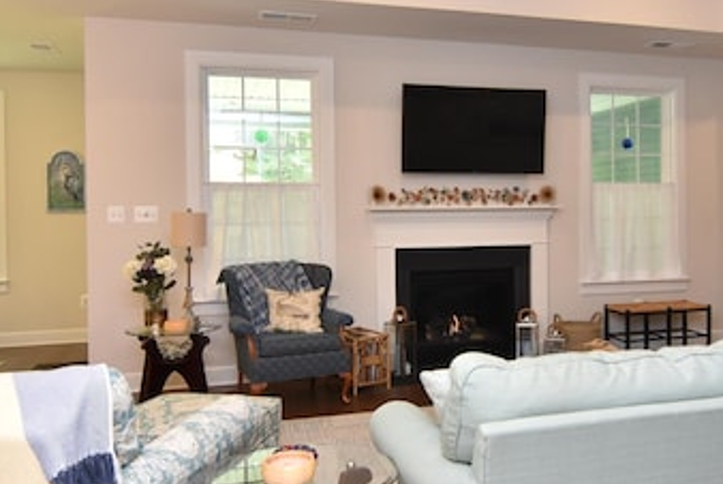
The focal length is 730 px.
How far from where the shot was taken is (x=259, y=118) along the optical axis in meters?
5.53

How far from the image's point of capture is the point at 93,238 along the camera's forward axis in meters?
5.34

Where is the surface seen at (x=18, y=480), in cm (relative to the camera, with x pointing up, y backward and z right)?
(-54, -180, -76)

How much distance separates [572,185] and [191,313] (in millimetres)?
3142

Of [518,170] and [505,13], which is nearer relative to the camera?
[505,13]

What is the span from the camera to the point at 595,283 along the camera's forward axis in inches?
237

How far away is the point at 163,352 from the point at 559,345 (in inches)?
95.0

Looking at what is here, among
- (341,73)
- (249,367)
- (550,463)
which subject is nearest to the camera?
(550,463)

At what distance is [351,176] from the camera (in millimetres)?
5610

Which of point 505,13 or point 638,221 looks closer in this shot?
point 505,13

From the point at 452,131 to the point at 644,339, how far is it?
236 cm

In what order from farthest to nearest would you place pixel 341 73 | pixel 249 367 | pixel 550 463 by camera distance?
pixel 341 73 → pixel 249 367 → pixel 550 463

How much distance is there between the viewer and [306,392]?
17.0 feet

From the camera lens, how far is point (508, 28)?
5.22m

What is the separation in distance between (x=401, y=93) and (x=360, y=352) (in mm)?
2008

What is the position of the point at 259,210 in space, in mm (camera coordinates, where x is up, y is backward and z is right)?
(232, -5503, -719)

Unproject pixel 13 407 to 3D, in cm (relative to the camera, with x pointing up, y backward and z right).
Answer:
(-38, -185, -80)

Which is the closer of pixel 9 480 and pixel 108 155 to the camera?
pixel 9 480

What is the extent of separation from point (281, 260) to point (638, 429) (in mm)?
3968

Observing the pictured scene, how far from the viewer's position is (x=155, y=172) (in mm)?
5392

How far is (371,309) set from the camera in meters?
5.66

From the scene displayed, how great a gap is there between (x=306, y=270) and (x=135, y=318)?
4.07 ft

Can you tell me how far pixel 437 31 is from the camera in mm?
5365
